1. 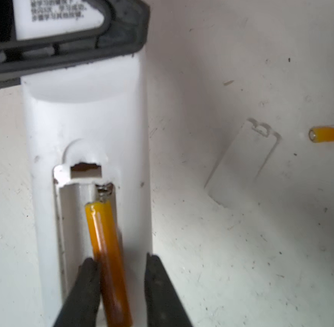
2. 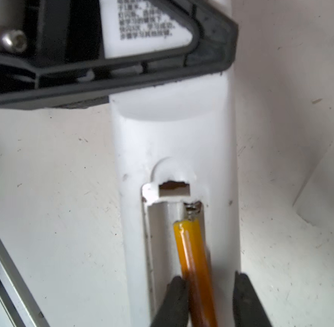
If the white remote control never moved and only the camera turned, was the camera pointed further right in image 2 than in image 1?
no

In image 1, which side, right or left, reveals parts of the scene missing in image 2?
right

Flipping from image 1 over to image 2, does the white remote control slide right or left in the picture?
right

